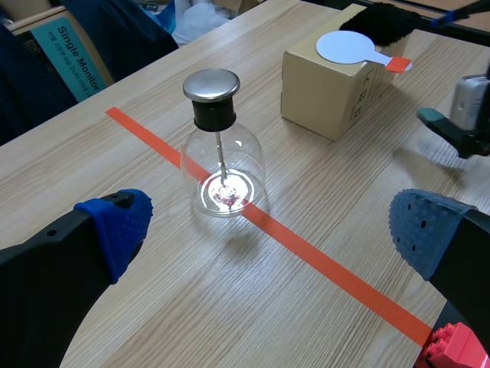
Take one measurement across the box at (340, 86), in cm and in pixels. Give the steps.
Real size ≈ 13.2 cm
Edges: (306, 37), (361, 115)
Size in pixels = sqrt((361 - 306)^2 + (115 - 37)^2) = 95 px
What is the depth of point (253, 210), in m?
0.36
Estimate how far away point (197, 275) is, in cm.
31.5
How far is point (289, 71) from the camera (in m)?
0.39
